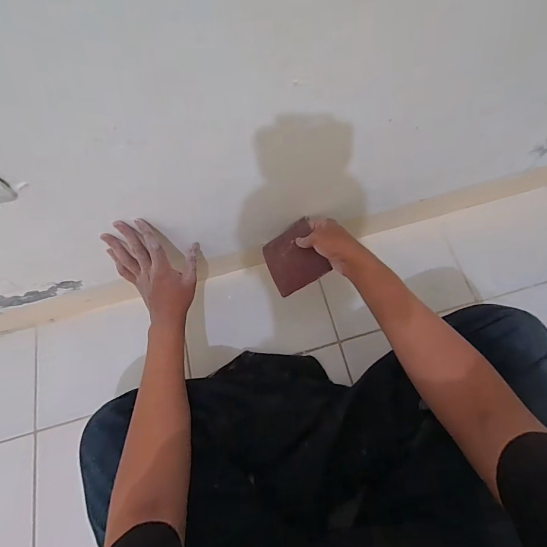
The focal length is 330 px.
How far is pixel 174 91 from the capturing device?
46.9 cm

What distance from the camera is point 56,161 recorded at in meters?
0.398

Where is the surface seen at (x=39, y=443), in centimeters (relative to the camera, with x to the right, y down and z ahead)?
(-43.5, 31.7, 67.4)

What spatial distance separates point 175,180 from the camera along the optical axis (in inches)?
20.52

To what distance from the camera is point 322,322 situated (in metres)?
0.692

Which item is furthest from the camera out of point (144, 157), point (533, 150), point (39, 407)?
point (39, 407)

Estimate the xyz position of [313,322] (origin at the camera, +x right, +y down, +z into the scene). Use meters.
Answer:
(0.085, 0.100, 0.694)

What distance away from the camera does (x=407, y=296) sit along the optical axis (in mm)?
434

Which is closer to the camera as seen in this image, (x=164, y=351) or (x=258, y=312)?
(x=164, y=351)

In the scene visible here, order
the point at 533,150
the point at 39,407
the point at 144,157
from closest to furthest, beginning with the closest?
1. the point at 144,157
2. the point at 533,150
3. the point at 39,407

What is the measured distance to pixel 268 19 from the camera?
47.4cm

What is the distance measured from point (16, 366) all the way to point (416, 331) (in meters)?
0.880

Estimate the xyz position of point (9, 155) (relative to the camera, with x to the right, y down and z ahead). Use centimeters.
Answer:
(-26.6, -12.0, 35.3)

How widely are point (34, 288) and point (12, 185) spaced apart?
0.282 m

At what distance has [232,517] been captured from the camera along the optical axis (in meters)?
0.462

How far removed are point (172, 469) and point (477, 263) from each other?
688 millimetres

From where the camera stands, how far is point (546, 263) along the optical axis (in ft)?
2.274

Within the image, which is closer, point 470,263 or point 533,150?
point 533,150

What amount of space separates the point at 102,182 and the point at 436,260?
2.181ft

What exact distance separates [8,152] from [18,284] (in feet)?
0.977

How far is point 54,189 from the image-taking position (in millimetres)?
407

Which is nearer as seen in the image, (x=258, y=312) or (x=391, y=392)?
(x=391, y=392)

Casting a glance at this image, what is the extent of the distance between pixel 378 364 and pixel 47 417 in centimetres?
65.6
